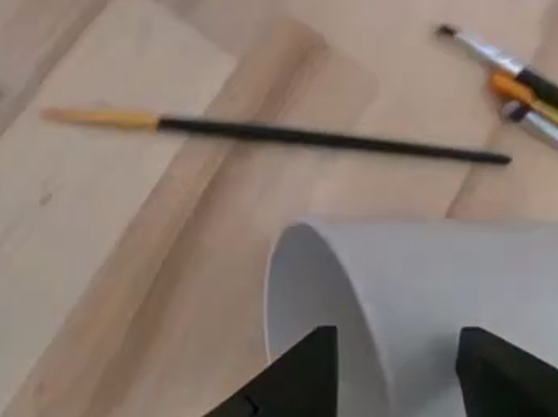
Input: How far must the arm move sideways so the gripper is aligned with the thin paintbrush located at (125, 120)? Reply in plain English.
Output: The side-to-side move that centers the gripper on the thin paintbrush located at (125, 120) is 7.9cm to the left.
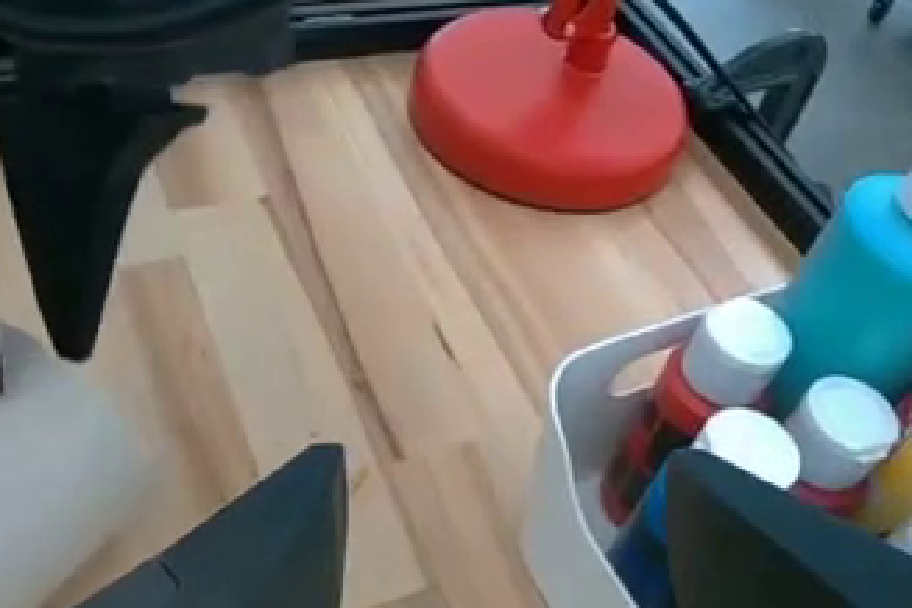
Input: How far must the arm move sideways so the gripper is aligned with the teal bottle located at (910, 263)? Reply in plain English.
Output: The side-to-side move that centers the gripper on the teal bottle located at (910, 263) is 11.6cm to the right.
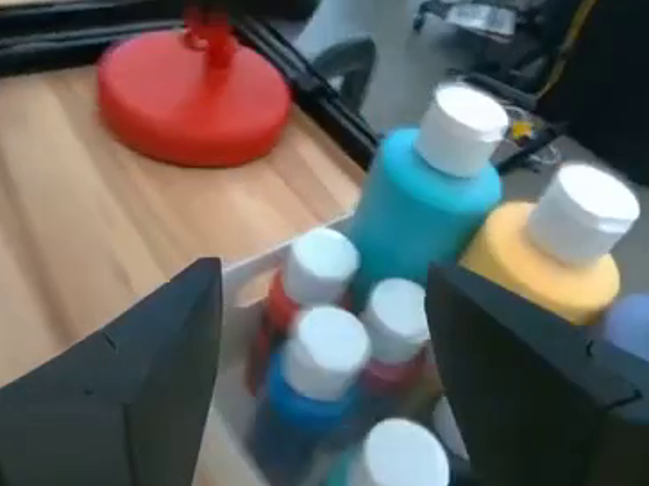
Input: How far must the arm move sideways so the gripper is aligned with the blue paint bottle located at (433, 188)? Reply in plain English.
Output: The side-to-side move that centers the gripper on the blue paint bottle located at (433, 188) is 4.5cm to the right.
